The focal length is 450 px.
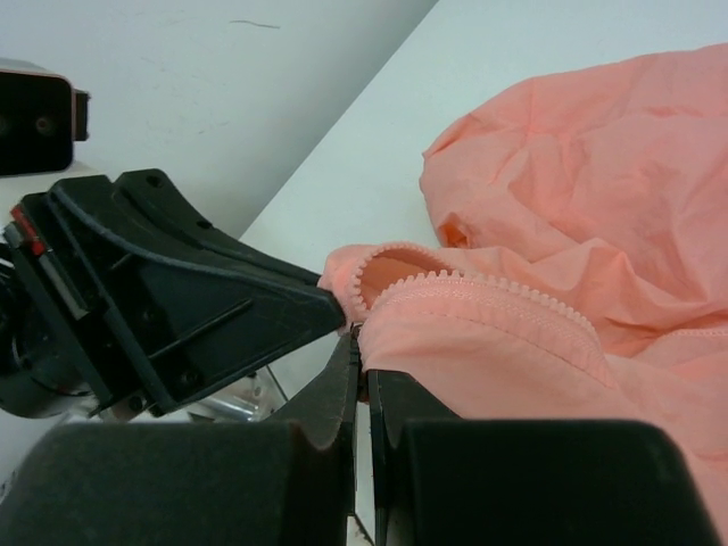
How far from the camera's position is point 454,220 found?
0.368 meters

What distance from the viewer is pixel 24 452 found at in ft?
2.595

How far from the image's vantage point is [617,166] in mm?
330

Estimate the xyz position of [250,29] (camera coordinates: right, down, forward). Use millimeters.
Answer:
(-179, -373, 670)

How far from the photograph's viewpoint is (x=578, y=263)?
1.001ft

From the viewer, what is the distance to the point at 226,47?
666 millimetres

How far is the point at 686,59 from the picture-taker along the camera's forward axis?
0.354m

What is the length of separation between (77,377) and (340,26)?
0.704m

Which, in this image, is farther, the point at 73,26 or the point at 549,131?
the point at 73,26

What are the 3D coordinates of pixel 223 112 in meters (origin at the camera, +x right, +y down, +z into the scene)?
(-0.233, -0.262, 0.710)

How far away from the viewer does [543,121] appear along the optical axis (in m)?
0.389

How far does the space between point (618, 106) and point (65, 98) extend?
0.384 metres

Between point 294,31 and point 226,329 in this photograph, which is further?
point 294,31

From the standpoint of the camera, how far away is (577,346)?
130 millimetres

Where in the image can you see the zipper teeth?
[479,278]

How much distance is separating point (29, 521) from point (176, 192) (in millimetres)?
198

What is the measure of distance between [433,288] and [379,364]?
3.0 centimetres

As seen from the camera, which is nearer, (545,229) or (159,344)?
(159,344)
